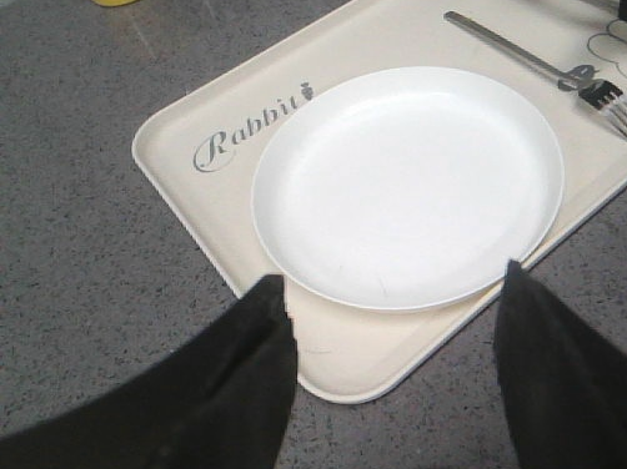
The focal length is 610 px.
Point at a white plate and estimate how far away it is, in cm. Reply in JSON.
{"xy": [415, 177], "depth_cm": 37.8}
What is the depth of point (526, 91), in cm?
41.8
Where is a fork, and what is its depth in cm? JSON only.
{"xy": [601, 94], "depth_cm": 38.4}
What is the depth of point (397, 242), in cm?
34.9
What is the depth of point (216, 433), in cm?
7.7
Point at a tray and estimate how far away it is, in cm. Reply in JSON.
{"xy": [197, 149], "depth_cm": 42.4}
